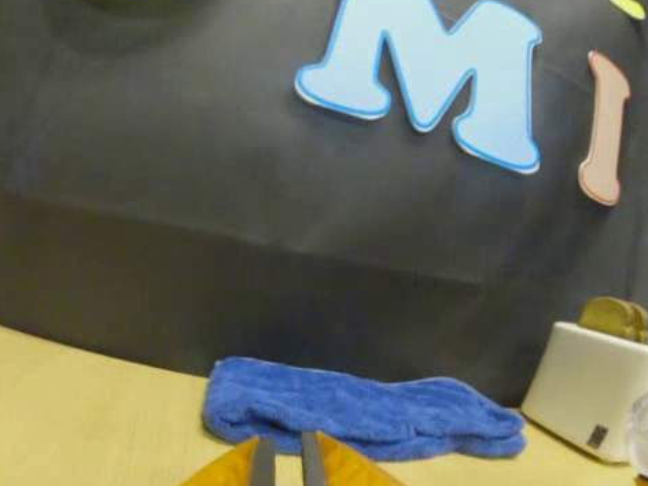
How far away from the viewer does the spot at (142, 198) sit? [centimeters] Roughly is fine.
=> 46 centimeters
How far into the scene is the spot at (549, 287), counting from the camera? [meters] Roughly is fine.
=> 0.62 meters
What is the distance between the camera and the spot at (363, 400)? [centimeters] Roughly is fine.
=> 45 centimeters
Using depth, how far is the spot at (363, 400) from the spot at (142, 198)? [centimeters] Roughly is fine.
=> 35 centimeters
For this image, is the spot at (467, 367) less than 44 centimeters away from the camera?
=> no
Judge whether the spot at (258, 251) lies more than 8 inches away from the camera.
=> yes
